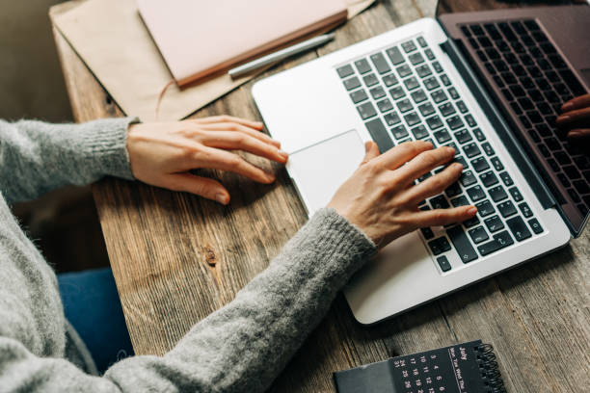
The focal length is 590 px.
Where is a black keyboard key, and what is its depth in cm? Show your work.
Pixel: (462, 244)
Endpoints: (452, 227), (471, 260)
Apparent span = sqrt((471 - 452)^2 + (260 - 227)^2) = 38 px
True span ≈ 3.8 cm
Depth = focal length * true span / apparent span = 590 * 3.8 / 38 = 59.0 cm
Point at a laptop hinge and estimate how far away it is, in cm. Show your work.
Pixel: (500, 125)
Endpoints: (446, 40), (552, 206)
Apparent span = sqrt((552 - 446)^2 + (206 - 40)^2) = 197 px
True span ≈ 21.1 cm
Depth = focal length * true span / apparent span = 590 * 21.1 / 197 = 63.2 cm
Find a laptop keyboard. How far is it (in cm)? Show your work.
Pixel: (441, 119)
Endpoints: (375, 52), (506, 245)
Apparent span = sqrt((506 - 375)^2 + (245 - 52)^2) = 233 px
True span ≈ 25.5 cm
Depth = focal length * true span / apparent span = 590 * 25.5 / 233 = 64.6 cm
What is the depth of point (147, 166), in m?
0.63
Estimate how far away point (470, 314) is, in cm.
59.0
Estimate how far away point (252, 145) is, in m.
0.63
